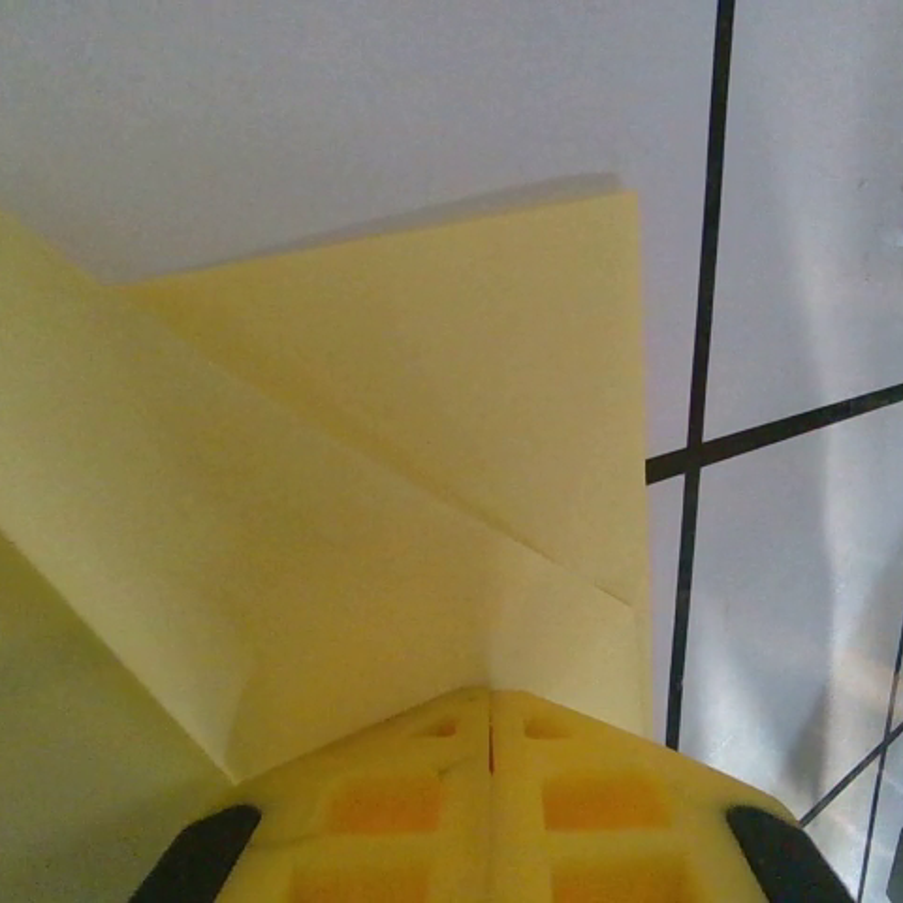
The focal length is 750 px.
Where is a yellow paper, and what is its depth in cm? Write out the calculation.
Pixel: (269, 572)
Endpoints: (142, 681), (305, 411)
Apparent span = √((305 - 142)² + (681 - 411)²) = 315 px
True span ≈ 2.8 cm
Depth = focal length · true span / apparent span = 750 · 2.8 / 315 = 6.7 cm
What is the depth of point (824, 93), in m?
0.12
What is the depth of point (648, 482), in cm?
10.7
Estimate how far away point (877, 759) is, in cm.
20.1
